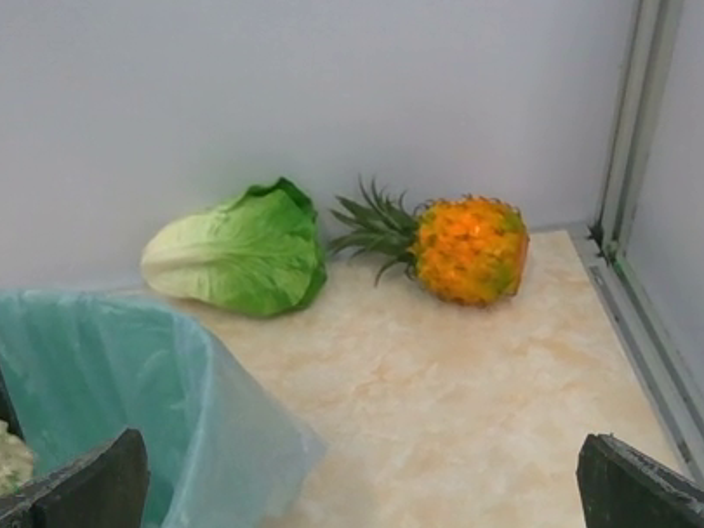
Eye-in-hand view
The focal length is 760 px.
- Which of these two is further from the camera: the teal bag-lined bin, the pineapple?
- the pineapple
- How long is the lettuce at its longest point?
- 0.173 meters or so.
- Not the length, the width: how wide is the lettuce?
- 0.107 meters wide.
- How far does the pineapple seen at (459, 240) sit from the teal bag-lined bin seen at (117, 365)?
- Approximately 0.360 meters.
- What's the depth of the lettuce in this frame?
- I'd estimate 0.707 meters.
